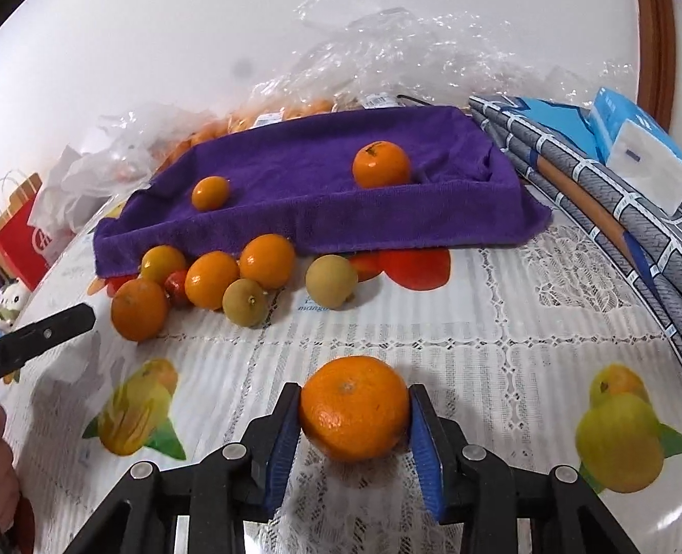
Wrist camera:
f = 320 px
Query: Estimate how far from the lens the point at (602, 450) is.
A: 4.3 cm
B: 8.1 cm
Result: B
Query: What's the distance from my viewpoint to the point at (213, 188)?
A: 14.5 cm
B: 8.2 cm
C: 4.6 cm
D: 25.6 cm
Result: D
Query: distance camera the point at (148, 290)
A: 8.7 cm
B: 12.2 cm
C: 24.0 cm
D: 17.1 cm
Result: D
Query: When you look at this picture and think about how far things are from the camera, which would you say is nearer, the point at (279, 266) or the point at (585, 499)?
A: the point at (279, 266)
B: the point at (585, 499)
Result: B
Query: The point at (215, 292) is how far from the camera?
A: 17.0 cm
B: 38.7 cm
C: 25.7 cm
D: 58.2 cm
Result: A
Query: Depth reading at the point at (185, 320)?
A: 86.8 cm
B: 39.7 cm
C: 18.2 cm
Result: C
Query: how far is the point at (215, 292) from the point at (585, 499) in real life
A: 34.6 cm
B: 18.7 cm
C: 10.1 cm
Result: B
